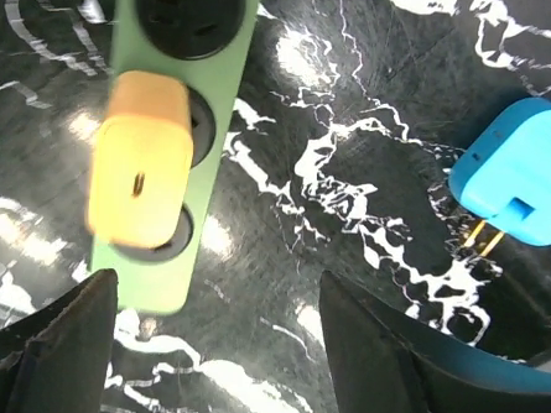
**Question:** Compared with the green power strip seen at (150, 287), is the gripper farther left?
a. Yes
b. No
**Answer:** b

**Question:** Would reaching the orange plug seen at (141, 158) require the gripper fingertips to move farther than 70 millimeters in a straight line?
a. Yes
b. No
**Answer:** b

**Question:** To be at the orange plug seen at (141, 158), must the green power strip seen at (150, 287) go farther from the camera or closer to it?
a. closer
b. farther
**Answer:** a

